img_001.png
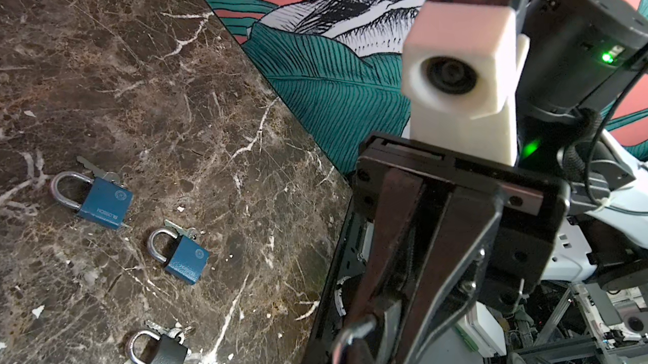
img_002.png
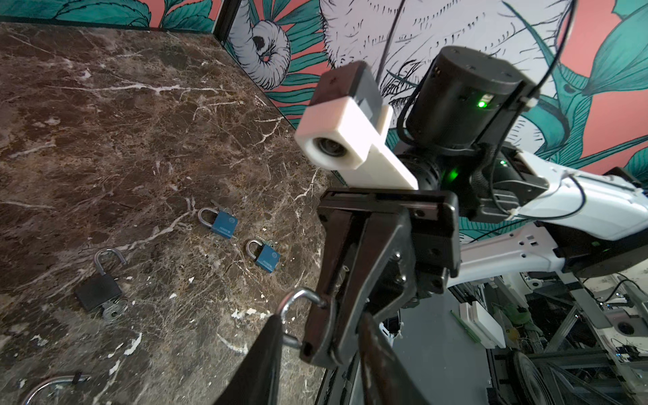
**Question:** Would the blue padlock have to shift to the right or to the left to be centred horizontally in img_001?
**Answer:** right

